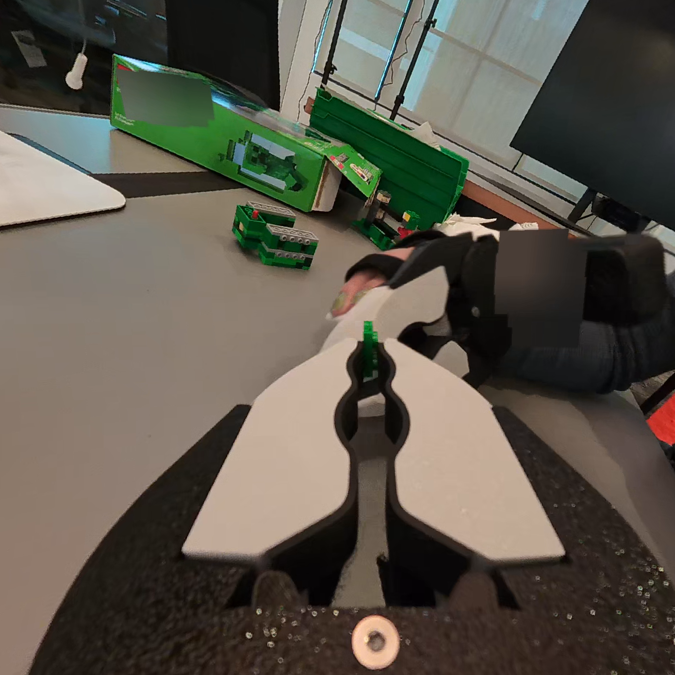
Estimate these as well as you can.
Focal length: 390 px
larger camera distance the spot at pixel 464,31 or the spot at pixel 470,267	spot at pixel 464,31
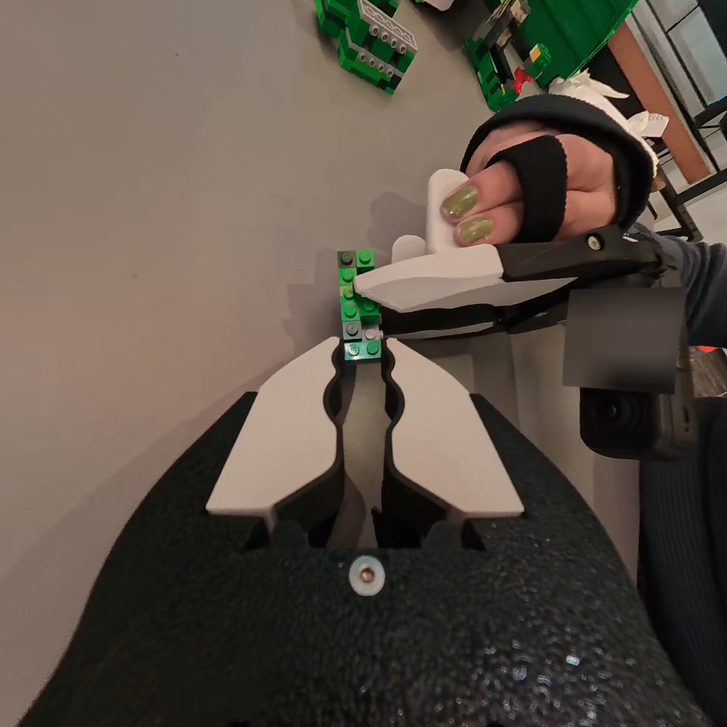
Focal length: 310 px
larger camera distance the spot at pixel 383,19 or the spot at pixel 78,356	spot at pixel 383,19
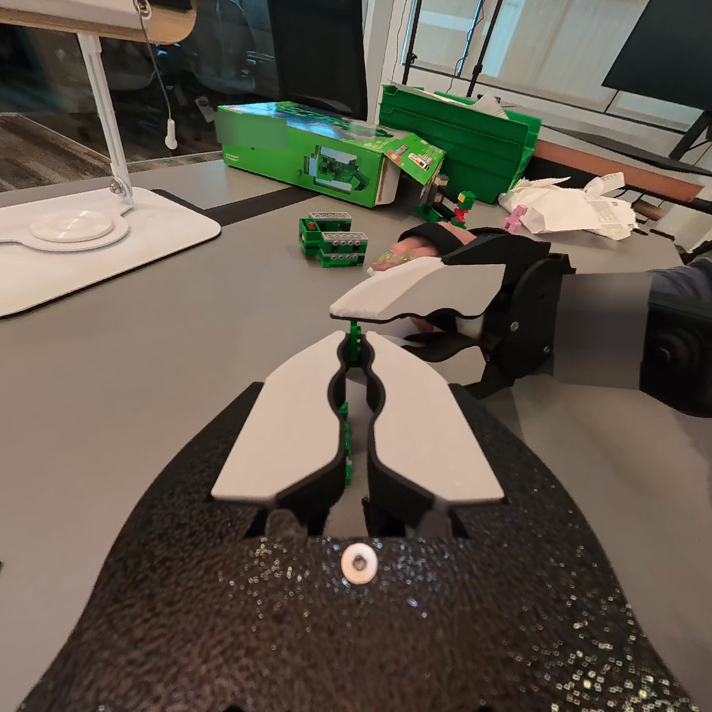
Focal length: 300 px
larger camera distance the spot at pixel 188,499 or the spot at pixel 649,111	spot at pixel 649,111
